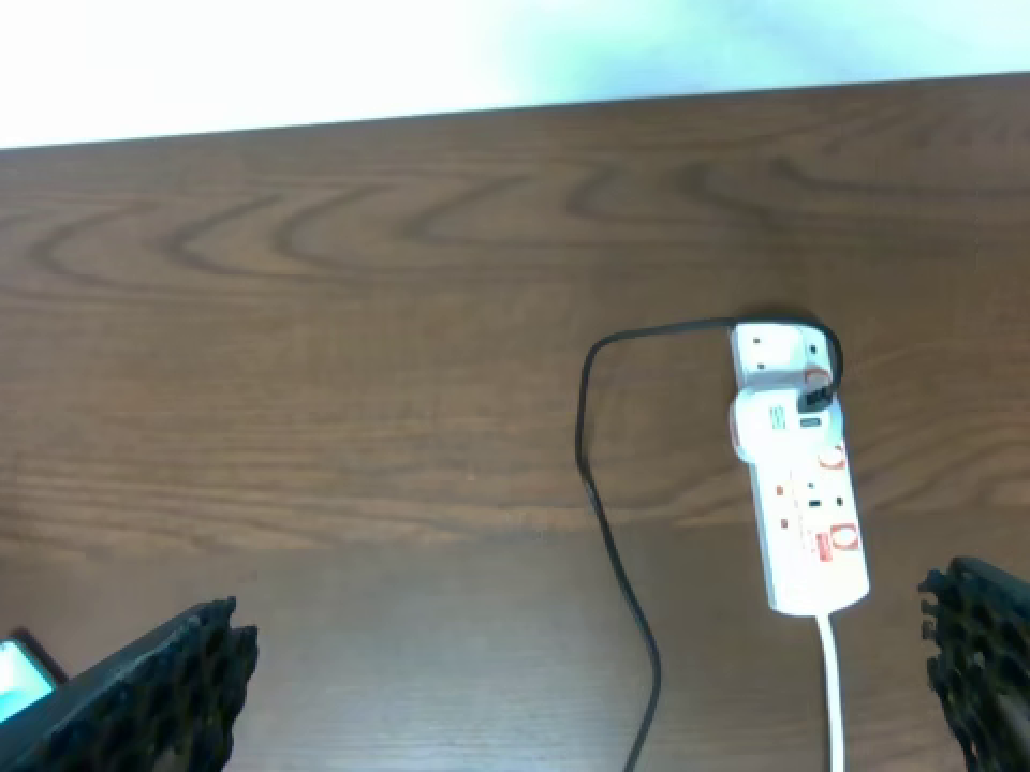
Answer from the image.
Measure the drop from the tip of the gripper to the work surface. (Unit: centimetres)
41.3 centimeters

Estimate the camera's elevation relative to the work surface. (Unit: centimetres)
51.3 centimeters

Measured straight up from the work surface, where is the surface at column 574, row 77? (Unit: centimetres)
3.2 centimeters

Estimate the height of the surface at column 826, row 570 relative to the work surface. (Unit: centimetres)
2.8 centimeters

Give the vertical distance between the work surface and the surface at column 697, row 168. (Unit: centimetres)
0.0 centimeters

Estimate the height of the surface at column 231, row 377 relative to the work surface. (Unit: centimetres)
0.0 centimeters

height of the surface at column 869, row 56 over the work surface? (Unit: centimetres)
3.3 centimeters

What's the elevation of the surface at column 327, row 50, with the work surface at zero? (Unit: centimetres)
8.5 centimeters

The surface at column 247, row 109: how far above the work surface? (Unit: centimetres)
2.6 centimeters

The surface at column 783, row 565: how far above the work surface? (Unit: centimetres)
2.8 centimeters

